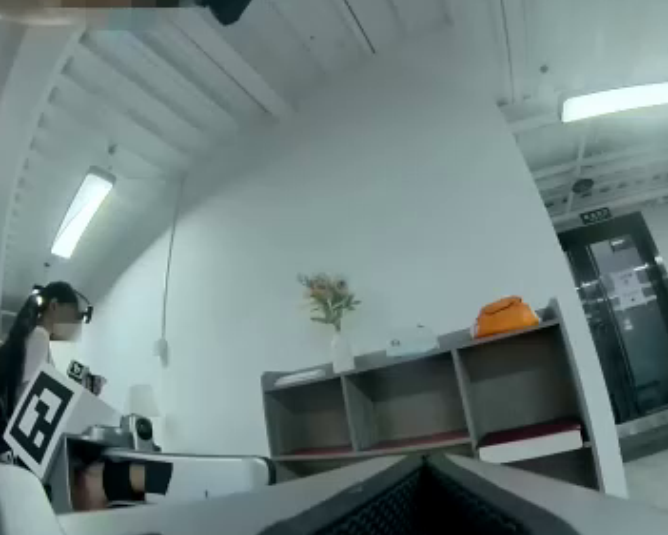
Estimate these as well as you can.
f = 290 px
### Range to the spot at (x=332, y=75), in feet? Answer in a sentence.
Its depth is about 5.4 feet.

### The spot at (x=623, y=139) is it farther from camera than the spot at (x=391, y=172)?
Yes.

### For the spot at (x=286, y=332) and the spot at (x=661, y=360), which is farther from the camera? Tell me briefly.
The spot at (x=661, y=360), by depth.

### Taking depth into account, what's the distance between the spot at (x=623, y=139) and the spot at (x=332, y=75), in feet? Answer in a sentence.
That's roughly 8.3 feet.

